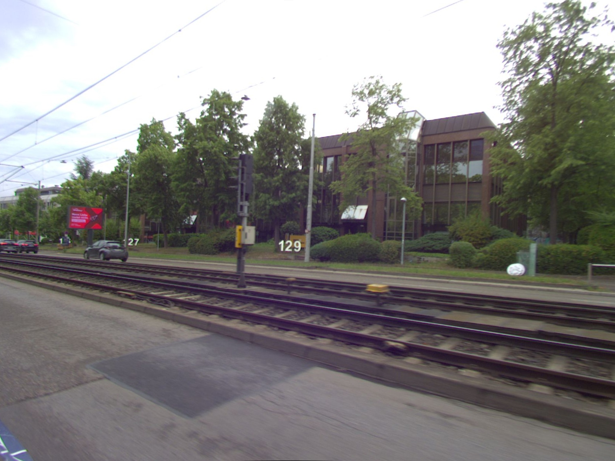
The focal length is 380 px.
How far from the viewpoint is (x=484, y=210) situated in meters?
29.3

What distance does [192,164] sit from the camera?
3623 cm

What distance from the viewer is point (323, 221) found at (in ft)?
125

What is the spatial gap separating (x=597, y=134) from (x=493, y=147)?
5436 millimetres

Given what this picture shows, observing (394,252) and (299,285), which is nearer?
(299,285)

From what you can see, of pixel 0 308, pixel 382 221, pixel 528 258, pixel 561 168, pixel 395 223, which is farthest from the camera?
pixel 382 221

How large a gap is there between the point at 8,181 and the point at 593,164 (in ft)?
129

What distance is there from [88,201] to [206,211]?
73.8ft

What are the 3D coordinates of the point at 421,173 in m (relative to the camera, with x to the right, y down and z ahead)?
(9.44, -4.63, 32.26)

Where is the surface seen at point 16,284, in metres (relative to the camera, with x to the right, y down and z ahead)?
(-9.09, 1.63, 11.60)

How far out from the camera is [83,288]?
10.6 meters

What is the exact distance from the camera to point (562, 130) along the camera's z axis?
20.4 m

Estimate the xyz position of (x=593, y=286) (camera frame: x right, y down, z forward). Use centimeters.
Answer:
(1027, 196, 1427)

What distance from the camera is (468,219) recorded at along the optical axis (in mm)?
27496

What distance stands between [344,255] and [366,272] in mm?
6260

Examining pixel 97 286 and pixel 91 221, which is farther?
pixel 91 221

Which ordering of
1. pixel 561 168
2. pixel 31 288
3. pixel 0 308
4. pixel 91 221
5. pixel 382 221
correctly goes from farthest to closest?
pixel 91 221 → pixel 382 221 → pixel 561 168 → pixel 31 288 → pixel 0 308

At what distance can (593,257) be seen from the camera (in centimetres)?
1819

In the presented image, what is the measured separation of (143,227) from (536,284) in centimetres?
6129

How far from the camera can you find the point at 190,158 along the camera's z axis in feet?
118

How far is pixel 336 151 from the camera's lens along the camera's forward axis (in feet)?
122

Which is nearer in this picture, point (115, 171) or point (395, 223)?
point (395, 223)

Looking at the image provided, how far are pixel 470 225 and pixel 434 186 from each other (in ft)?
18.8
